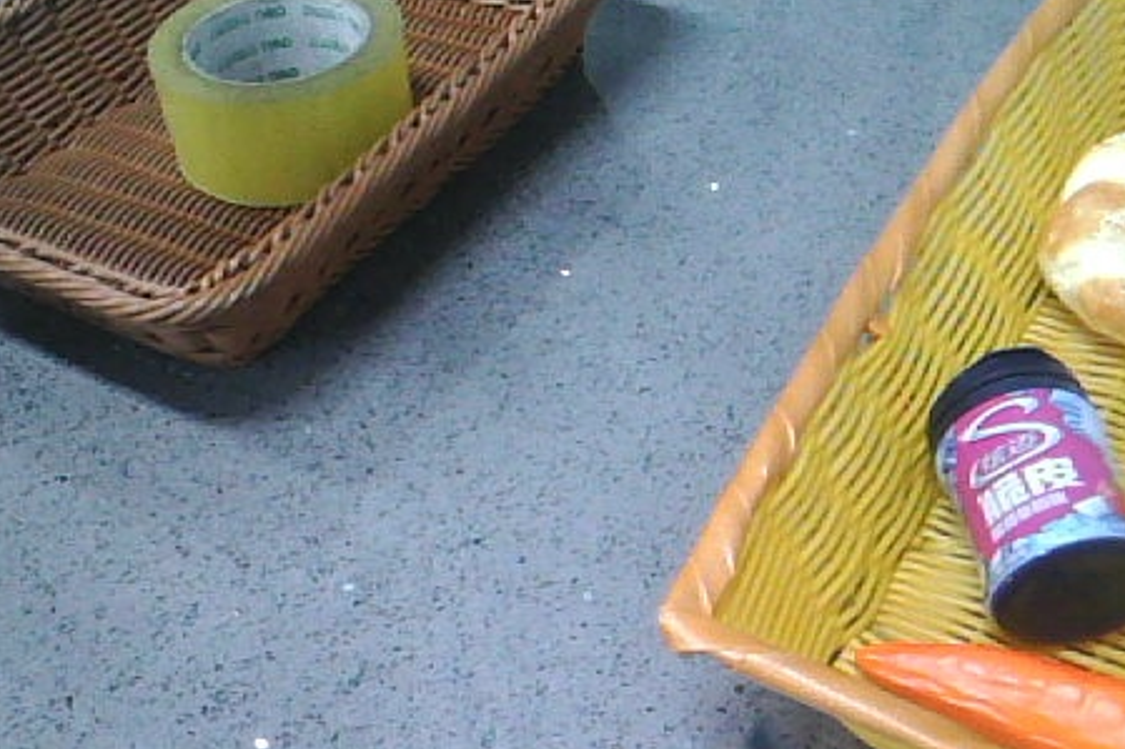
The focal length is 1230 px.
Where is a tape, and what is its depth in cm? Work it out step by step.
Location: (276, 71)
Edges: (165, 122), (404, 54)
Span in pixels = sqrt((404 - 165)^2 + (122 - 54)^2) = 248 px
True span: about 10.6 cm
Depth = focal length * true span / span in pixels = 1230 * 10.6 / 248 = 52.6 cm
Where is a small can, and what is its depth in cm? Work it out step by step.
Location: (1073, 559)
Edges: (972, 364), (1103, 632)
Span in pixels = sqrt((1103 - 972)^2 + (632 - 364)^2) = 298 px
True span: about 8.8 cm
Depth = focal length * true span / span in pixels = 1230 * 8.8 / 298 = 36.3 cm
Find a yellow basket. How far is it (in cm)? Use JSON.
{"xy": [833, 552], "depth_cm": 36.2}
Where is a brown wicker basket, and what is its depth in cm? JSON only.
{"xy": [8, 141], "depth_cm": 57.6}
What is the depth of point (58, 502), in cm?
45.2
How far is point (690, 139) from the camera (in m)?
0.569
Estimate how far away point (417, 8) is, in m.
0.650
